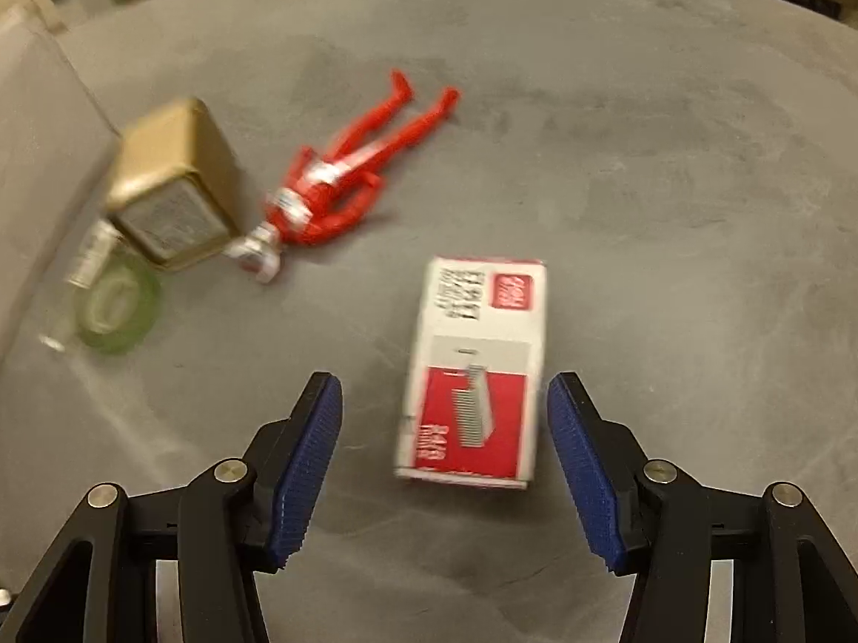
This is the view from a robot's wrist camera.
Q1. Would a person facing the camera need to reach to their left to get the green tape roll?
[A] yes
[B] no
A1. B

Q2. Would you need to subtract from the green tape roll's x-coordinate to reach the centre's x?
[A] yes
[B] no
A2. B

